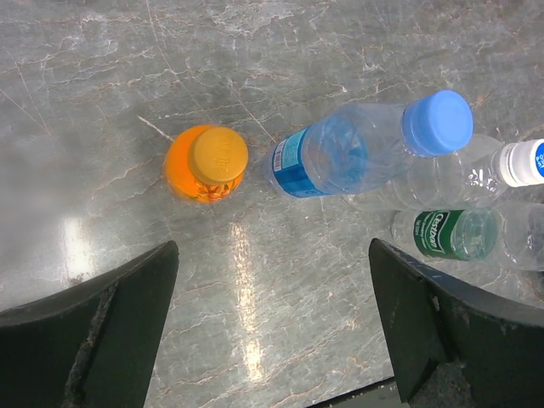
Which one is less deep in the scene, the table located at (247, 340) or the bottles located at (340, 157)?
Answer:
The bottles
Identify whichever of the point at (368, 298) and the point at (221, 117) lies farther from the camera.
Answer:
The point at (368, 298)
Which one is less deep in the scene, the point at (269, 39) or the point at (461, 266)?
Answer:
The point at (269, 39)
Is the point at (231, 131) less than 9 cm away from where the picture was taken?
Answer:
No
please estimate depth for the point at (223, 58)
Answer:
35.0 cm
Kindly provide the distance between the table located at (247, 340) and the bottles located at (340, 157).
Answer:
23.1 cm
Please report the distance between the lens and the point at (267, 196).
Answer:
36.8 cm
